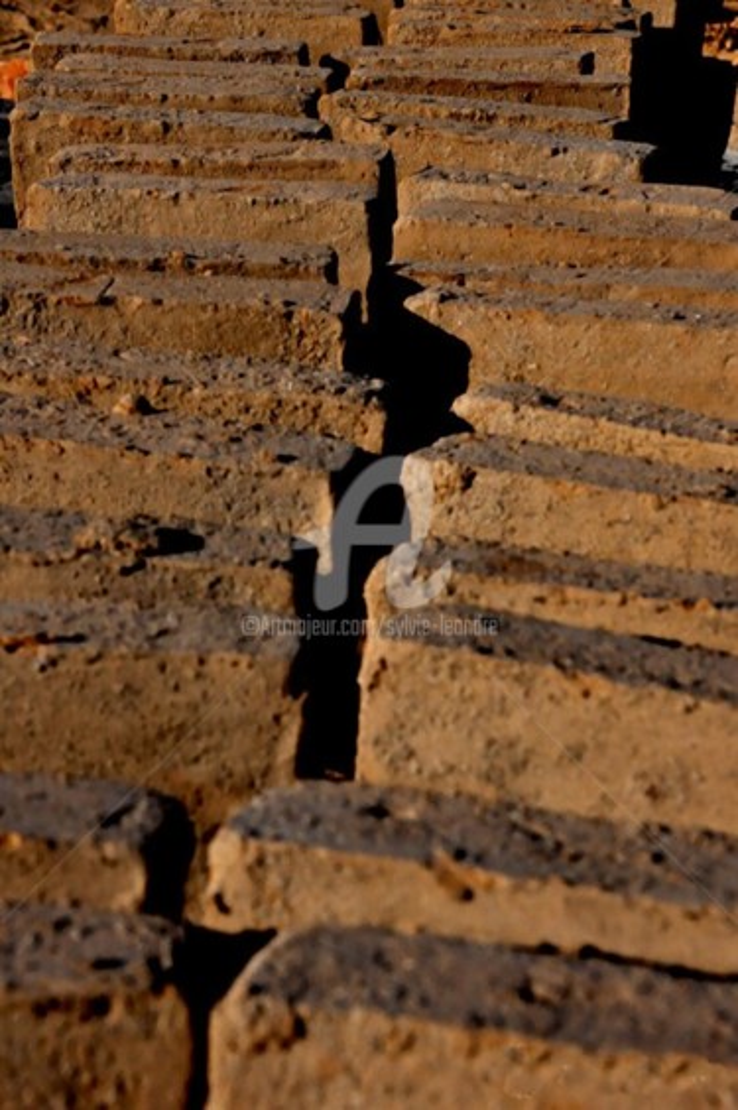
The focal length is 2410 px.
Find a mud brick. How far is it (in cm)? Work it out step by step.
Pixel: (221, 213)
Edges: (28, 193), (386, 233)
Size in the image = √((386 - 28)² + (233 - 193)²) = 360 px
Actual size ≈ 30.0 cm
Depth = focal length × actual size / size in the image = 2410 × 30.0 / 360 = 200.8 cm
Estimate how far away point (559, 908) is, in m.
1.366
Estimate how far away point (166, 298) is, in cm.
181.5
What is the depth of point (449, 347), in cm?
187.2
